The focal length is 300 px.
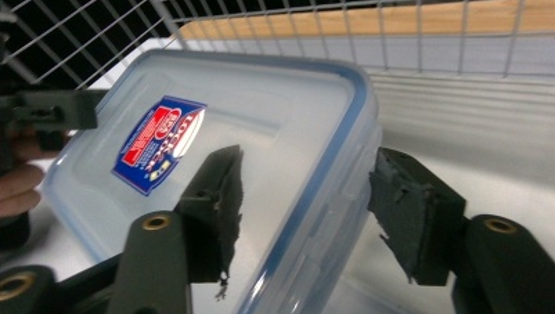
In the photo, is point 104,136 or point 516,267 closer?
point 516,267

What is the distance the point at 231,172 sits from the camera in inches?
3.32

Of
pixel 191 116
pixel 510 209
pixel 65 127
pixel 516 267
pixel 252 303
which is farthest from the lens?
pixel 65 127

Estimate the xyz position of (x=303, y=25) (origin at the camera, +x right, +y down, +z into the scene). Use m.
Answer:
(0.032, -0.159, 0.364)

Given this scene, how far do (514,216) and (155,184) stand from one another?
17.7 centimetres

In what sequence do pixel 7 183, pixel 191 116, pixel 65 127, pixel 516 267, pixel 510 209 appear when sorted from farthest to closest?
pixel 7 183 → pixel 65 127 → pixel 191 116 → pixel 510 209 → pixel 516 267

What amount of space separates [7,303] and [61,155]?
0.677ft

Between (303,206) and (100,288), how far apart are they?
5.1 cm

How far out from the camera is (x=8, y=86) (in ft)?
0.77

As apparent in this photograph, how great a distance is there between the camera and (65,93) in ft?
0.63

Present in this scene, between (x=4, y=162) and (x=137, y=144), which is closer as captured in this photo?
(x=137, y=144)

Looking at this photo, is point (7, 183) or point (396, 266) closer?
point (396, 266)

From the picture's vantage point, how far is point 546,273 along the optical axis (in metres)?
0.05

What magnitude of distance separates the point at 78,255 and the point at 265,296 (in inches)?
9.41

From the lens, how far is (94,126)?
20.5cm

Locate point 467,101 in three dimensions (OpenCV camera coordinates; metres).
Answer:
(0.119, -0.035, 0.188)

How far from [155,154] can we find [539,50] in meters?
0.26

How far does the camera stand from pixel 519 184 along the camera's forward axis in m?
0.14

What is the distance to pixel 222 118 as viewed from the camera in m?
0.15

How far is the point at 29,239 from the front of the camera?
285 millimetres

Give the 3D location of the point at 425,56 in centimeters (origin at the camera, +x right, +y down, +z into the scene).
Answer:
(11.7, -8.0, 23.7)

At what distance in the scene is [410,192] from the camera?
0.07 m

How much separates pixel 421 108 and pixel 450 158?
1.80 inches
